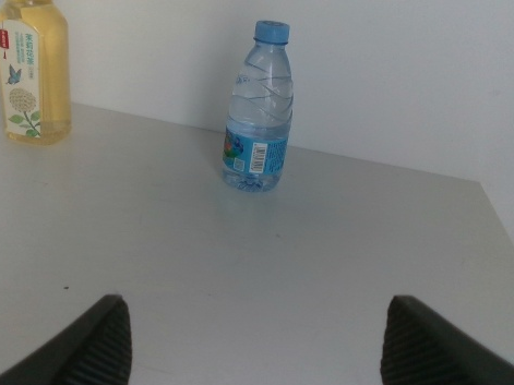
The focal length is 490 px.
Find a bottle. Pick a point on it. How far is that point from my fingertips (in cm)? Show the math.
Where the fingertips would meet: at (257, 331), depth: about 11.9 cm
Bottle: at (260, 115), depth: about 48.1 cm
Ahead = object depth - fingertip depth = 48.1 - 11.9 = 36.2 cm
Right of the fingertips: about 2.5 cm
Down from the fingertips: about -11.4 cm
Total distance = sqrt(ahead^2 + right^2 + down^2) = sqrt(36.2^2 + 2.5^2 + (-11.4)^2) = 38.0 cm
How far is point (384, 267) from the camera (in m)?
0.433
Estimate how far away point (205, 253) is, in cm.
41.6
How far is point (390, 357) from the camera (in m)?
0.113
